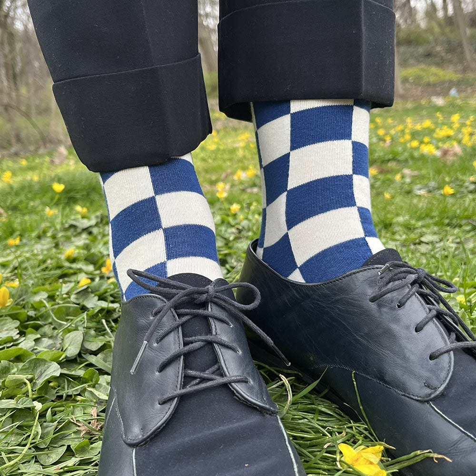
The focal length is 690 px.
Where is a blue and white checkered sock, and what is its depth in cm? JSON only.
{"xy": [314, 186], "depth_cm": 56.1}
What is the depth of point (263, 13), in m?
0.53
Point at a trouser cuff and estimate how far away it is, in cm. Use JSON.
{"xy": [135, 114], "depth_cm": 50.0}
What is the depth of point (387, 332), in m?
0.48
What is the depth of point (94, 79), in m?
0.49
